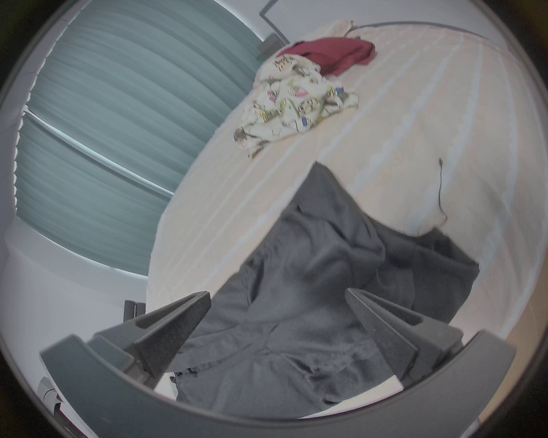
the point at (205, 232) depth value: 14.7 inches
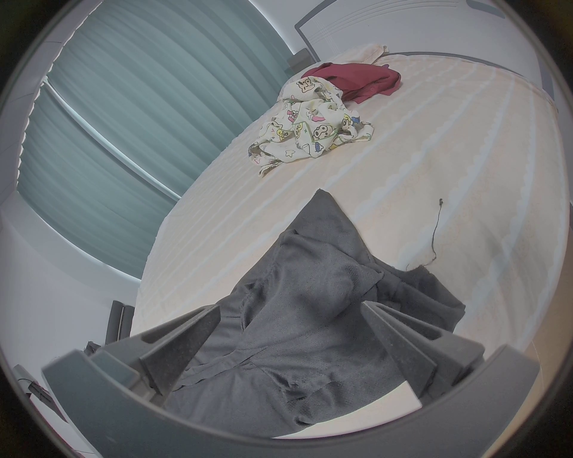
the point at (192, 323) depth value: 2.3 inches
